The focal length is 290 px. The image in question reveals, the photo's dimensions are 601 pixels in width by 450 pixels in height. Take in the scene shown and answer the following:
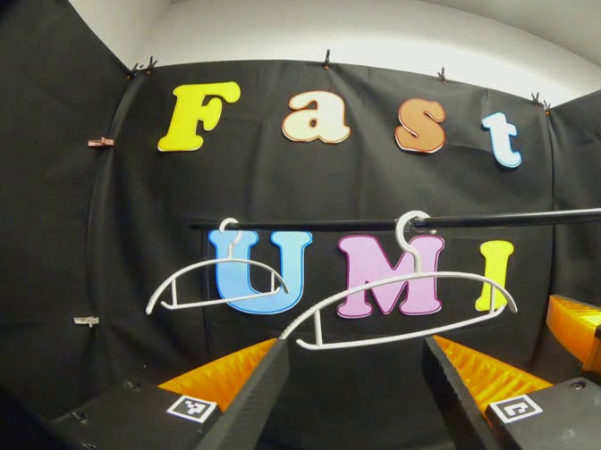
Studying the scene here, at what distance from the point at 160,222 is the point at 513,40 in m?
2.435

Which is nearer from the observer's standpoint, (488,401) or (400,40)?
(488,401)

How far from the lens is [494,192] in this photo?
2.914ft

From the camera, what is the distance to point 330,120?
96.9cm

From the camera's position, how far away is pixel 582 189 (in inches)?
28.17

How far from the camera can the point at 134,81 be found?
956mm

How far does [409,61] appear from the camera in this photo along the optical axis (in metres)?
1.189

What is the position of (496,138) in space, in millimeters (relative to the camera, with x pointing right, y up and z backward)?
(779, 398, -904)

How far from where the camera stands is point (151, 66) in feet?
3.242

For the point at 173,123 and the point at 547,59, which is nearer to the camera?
the point at 173,123

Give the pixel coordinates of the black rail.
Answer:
[464, 220]

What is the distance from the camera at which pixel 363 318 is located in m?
0.831

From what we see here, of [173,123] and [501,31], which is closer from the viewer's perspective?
[173,123]

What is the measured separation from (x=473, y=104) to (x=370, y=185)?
64.9 cm

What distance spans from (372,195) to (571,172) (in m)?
0.914

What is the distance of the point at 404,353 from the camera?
2.696 ft

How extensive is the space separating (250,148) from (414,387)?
1.132 metres

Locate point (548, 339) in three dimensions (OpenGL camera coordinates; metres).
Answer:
(0.997, -0.586, -0.766)
